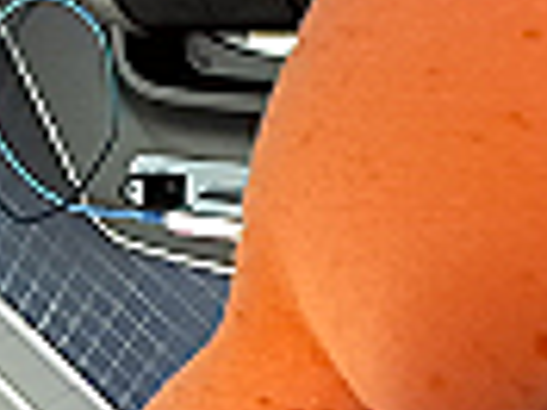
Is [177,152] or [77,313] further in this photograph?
[77,313]

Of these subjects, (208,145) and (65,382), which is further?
(65,382)

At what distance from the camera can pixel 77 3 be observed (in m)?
0.452

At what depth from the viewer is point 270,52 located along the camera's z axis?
1.439 ft

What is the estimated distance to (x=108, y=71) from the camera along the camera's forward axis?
452mm

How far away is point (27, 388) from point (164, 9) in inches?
34.11

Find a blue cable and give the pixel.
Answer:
[40, 46]

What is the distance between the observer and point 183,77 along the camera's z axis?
1.438 feet

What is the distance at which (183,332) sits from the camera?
90.0 cm

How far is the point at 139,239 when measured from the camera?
0.469m

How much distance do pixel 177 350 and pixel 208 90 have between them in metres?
0.619

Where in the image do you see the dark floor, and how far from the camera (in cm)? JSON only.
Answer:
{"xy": [40, 307], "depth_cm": 103.3}

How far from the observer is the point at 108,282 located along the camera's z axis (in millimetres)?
941

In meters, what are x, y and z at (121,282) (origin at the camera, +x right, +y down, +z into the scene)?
(-0.248, 0.128, 0.930)

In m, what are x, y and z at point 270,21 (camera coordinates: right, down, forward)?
(-0.001, -0.114, 0.336)

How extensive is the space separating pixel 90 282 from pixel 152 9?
696 millimetres

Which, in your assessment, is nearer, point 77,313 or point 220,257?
point 220,257

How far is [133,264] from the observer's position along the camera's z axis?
90.9cm

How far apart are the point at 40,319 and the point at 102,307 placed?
160 millimetres
